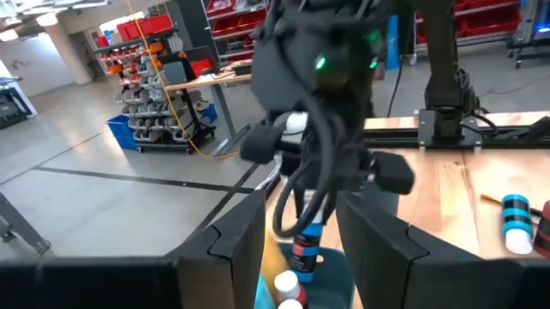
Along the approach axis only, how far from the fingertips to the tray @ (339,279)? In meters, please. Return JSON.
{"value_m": 0.195}
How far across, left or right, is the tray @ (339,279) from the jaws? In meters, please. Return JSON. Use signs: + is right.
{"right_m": 0.073}
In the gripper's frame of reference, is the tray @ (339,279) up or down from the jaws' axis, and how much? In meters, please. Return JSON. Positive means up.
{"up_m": -0.225}
